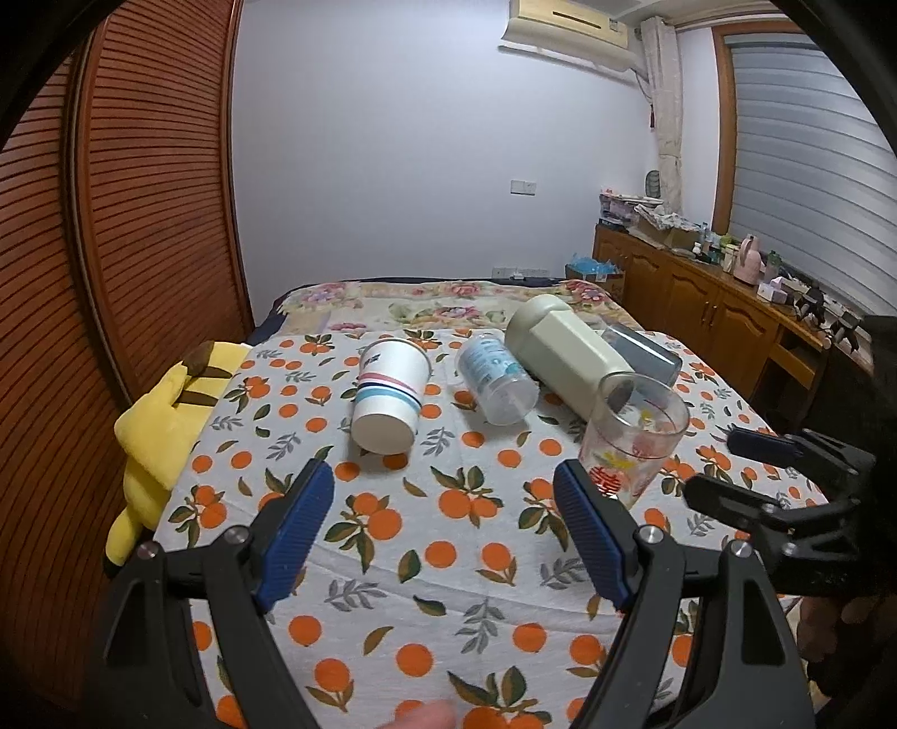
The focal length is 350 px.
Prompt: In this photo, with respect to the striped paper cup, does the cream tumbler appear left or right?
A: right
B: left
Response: A

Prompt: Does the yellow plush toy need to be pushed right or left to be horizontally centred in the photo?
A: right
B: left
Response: A

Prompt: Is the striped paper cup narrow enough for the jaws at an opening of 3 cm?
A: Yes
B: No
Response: B

